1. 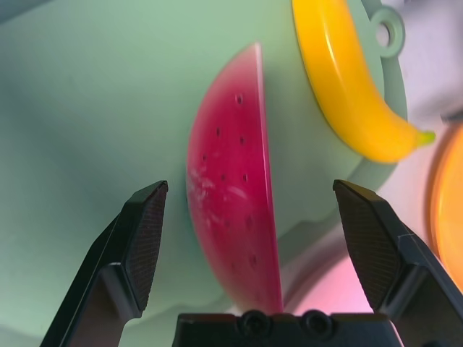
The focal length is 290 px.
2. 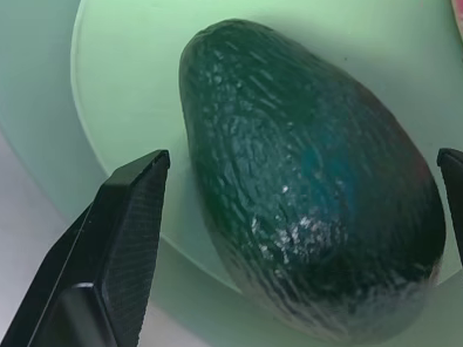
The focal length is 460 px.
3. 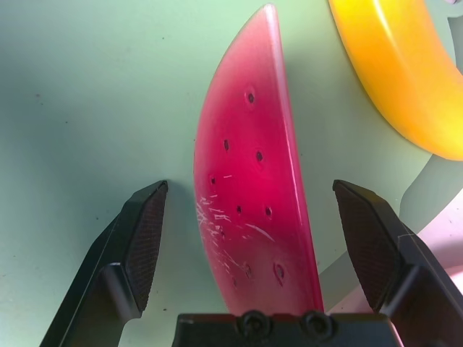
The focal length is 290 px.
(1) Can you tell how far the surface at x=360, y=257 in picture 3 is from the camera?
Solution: 0.102m
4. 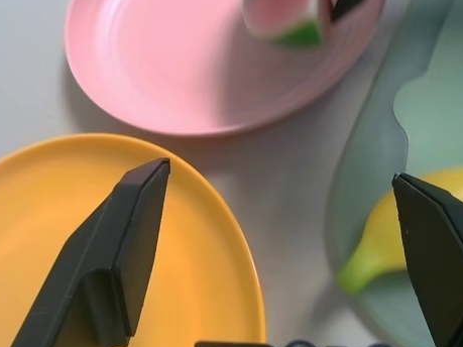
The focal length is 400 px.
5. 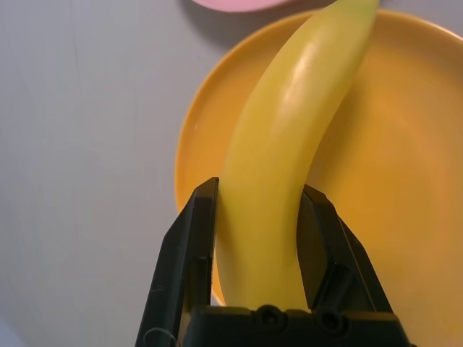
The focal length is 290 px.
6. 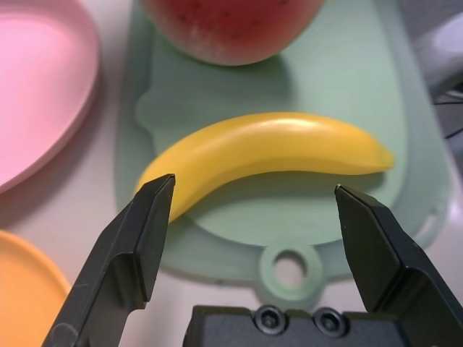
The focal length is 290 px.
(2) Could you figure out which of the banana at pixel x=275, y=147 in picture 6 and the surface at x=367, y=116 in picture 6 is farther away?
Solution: the surface at x=367, y=116 in picture 6
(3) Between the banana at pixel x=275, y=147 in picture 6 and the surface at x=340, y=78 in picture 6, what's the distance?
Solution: 0.095m
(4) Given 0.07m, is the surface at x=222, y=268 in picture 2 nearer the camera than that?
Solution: no
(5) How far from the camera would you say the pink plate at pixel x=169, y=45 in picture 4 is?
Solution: 0.263m
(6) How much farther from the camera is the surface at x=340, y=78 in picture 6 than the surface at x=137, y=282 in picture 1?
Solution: 0.129m
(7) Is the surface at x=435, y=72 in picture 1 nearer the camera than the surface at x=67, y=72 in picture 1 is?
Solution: no
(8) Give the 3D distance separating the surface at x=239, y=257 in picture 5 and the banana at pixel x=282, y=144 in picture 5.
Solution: 0.042m
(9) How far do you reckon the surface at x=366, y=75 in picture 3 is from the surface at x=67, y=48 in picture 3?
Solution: 0.141m
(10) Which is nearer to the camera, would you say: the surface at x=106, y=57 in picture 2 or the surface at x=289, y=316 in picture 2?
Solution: the surface at x=289, y=316 in picture 2
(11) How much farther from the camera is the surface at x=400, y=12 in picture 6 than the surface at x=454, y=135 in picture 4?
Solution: 0.039m
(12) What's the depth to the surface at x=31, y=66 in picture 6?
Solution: 0.229m
